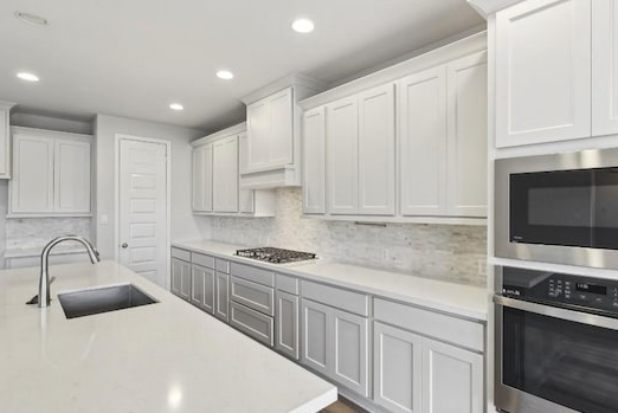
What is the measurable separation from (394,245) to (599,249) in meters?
1.64

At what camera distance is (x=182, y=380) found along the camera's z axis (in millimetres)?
1076

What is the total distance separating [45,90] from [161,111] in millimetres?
1128

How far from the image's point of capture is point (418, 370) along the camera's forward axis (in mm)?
1966

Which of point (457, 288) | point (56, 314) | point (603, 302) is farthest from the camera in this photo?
point (457, 288)

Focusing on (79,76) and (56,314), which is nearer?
(56,314)

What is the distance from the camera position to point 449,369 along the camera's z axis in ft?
5.98

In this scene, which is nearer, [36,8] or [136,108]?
[36,8]

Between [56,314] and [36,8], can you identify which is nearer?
[56,314]

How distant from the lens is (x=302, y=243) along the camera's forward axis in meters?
3.85

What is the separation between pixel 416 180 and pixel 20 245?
5.01m

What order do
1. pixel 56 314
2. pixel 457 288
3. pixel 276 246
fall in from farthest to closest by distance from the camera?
pixel 276 246 → pixel 457 288 → pixel 56 314

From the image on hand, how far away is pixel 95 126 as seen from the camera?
4800mm

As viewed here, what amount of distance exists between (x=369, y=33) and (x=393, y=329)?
6.52ft

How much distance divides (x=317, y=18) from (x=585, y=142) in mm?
1679

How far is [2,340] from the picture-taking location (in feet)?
4.87

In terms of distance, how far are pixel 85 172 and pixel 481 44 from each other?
4.96 metres

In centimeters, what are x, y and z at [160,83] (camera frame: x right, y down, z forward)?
(-142, -119, 350)

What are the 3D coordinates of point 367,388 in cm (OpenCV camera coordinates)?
(39, 120, 228)

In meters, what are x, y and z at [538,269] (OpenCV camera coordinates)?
(0.98, 0.27, 1.42)

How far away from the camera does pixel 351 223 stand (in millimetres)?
3220

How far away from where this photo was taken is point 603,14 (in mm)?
1240

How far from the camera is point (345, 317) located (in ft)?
8.00
